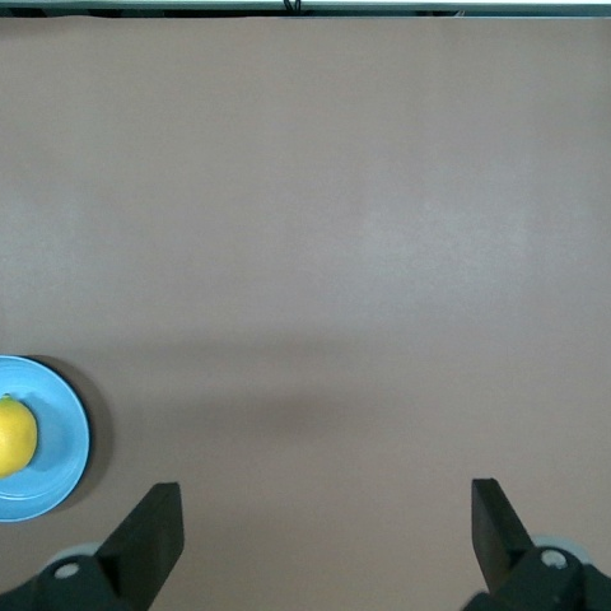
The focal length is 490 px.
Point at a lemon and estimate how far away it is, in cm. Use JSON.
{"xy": [3, 438], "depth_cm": 53.9}
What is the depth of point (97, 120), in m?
0.585
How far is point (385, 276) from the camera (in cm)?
59.2
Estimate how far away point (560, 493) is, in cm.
60.2
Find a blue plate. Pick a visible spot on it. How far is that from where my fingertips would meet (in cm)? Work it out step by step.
Where the fingertips would meet: pixel (328, 486), depth ~ 16.4 cm
Blue plate: pixel (24, 495), depth ~ 59.1 cm
Forward = object depth - fingertip depth = 59.1 - 16.4 = 42.7 cm
Right of the fingertips ~ -39.6 cm
Down from the fingertips ~ 16.9 cm
Distance = sqrt(forward**2 + right**2 + down**2) = sqrt(42.7**2 + (-39.6)**2 + 16.9**2) = 60.6 cm
